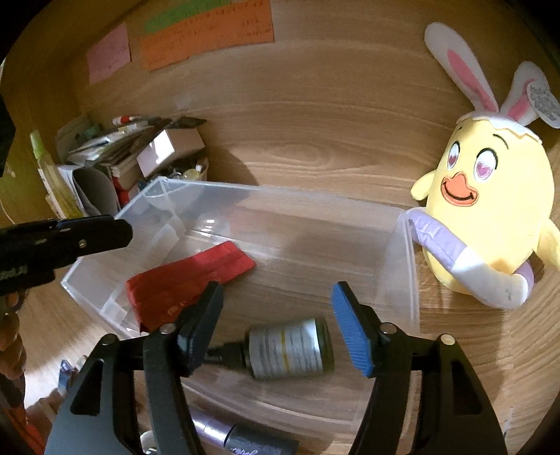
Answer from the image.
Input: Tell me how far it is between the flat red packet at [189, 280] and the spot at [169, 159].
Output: Approx. 158 millimetres.
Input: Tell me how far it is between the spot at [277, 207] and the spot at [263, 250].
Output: Approx. 59 millimetres.
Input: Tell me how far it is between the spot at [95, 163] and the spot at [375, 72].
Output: Approx. 362 millimetres.
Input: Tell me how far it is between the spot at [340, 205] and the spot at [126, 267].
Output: Approx. 219 millimetres.
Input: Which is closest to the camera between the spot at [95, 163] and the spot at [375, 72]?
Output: The spot at [375, 72].
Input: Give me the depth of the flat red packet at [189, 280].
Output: Approx. 187 millimetres.
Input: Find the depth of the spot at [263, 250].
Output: Approx. 231 millimetres.
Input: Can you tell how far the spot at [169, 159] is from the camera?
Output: Approx. 240 millimetres.
